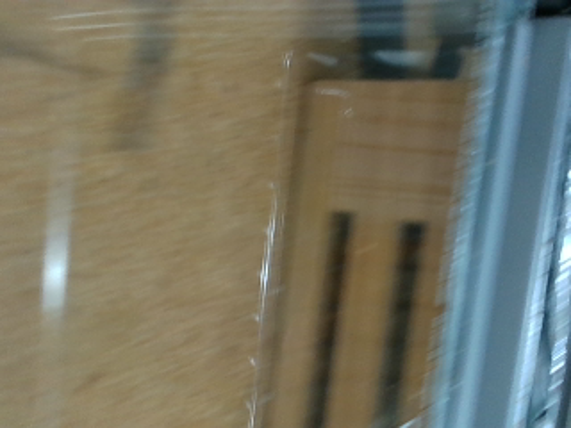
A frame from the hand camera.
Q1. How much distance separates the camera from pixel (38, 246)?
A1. about 0.113m

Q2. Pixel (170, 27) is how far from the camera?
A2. about 0.135m

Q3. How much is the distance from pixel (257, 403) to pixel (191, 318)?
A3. about 0.056m

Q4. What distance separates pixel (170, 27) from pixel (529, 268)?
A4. about 0.120m

